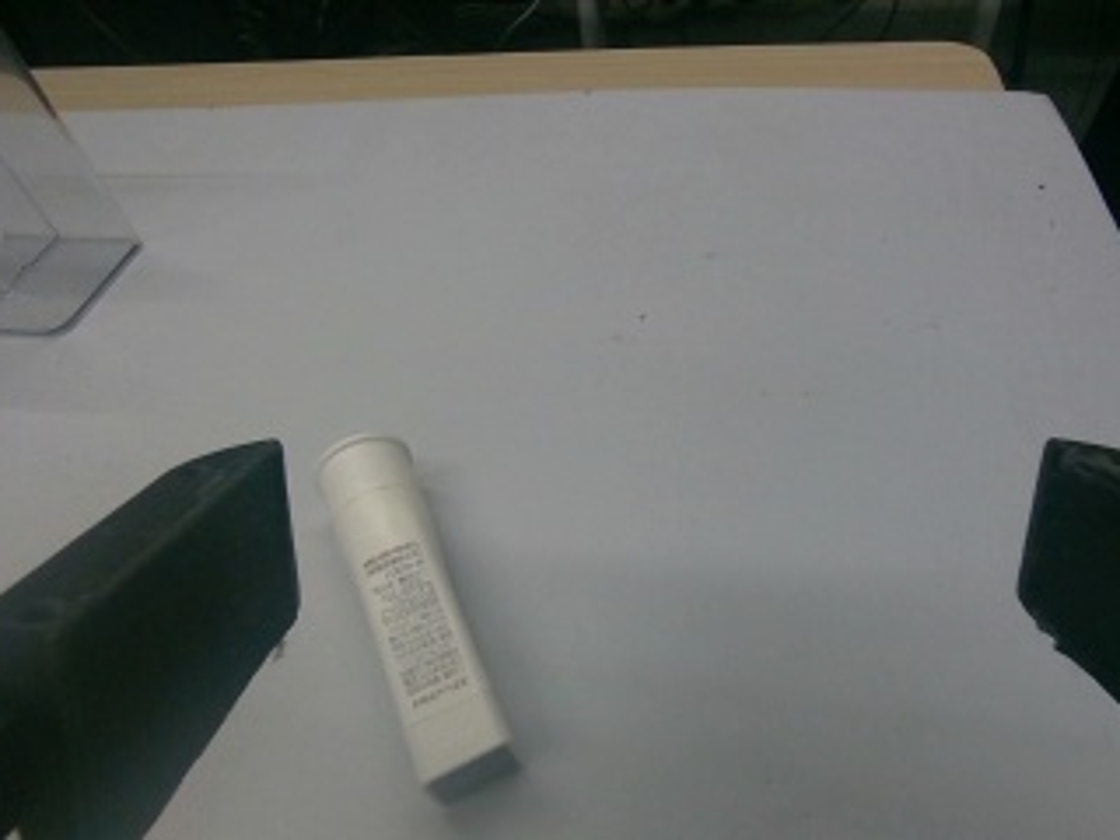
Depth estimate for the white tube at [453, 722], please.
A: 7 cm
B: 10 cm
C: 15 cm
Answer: C
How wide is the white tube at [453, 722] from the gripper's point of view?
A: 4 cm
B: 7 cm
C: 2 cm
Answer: C
